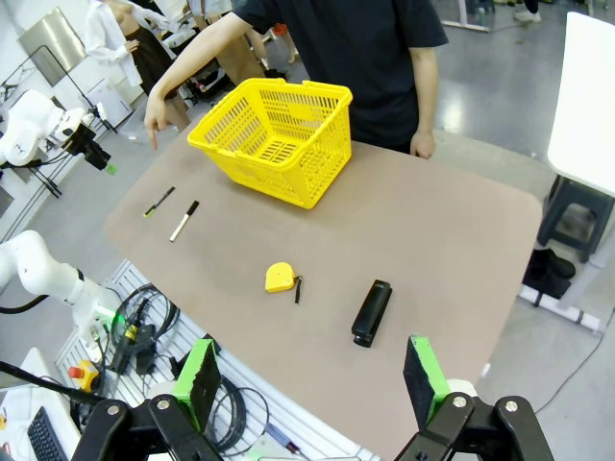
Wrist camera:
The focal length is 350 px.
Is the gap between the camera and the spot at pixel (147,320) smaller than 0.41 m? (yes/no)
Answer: No
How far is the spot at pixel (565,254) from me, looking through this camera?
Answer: About 1.39 m
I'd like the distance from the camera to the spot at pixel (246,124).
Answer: About 0.92 m
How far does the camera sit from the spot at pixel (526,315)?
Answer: About 1.30 m
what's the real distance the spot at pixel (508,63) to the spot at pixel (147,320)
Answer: About 3.02 m
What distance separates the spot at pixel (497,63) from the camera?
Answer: About 2.30 m
